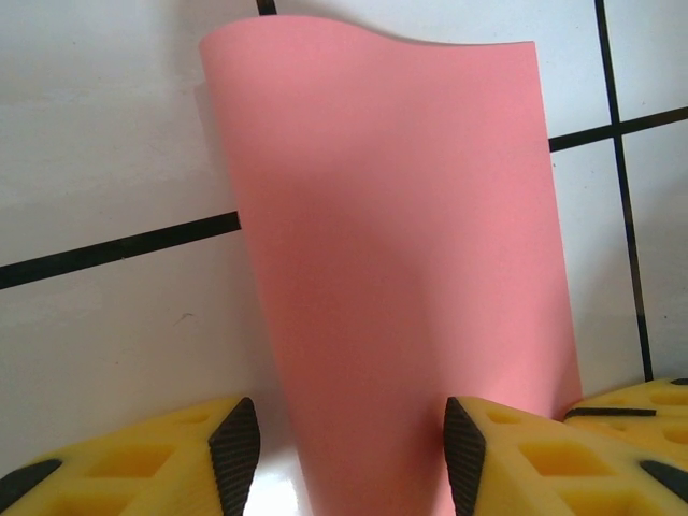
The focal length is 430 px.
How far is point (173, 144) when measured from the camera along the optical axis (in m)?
0.084

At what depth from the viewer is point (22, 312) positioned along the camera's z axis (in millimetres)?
77

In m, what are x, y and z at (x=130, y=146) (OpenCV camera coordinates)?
(-0.041, -0.022, 0.081)

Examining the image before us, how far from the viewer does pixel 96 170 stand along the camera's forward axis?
0.080m

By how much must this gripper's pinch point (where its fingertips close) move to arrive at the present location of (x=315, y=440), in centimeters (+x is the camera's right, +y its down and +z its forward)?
(-0.7, 0.6, 0.1)

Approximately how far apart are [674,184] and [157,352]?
0.163 meters

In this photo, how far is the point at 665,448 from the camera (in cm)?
9.9

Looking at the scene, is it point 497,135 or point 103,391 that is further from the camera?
point 497,135

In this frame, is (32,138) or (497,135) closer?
(32,138)

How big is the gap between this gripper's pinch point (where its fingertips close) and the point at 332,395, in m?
0.006

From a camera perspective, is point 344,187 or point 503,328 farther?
point 503,328

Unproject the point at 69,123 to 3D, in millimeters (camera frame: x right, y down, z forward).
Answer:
(-50, -25, 78)

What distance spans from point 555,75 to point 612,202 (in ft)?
0.140

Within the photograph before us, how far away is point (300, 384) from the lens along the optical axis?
0.304ft

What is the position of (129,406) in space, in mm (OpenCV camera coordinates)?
(-42, 29, 84)

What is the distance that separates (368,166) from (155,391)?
66 mm

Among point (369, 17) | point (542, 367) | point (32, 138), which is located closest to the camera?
point (32, 138)

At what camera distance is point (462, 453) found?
0.266ft

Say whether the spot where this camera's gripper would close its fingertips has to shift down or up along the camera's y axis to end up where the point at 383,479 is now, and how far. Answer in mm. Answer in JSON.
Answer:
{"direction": "down", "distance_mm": 17}

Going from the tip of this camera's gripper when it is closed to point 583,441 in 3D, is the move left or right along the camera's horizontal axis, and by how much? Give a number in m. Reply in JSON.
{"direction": "right", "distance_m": 0.038}

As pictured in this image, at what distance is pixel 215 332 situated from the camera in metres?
0.089

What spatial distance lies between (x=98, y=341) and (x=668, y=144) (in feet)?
0.563

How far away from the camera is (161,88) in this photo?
0.083 metres

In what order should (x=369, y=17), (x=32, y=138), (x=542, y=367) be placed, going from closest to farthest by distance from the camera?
(x=32, y=138) → (x=369, y=17) → (x=542, y=367)

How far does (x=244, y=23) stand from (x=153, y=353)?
0.227 feet

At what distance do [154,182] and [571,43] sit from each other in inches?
4.64

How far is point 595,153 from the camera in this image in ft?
0.412
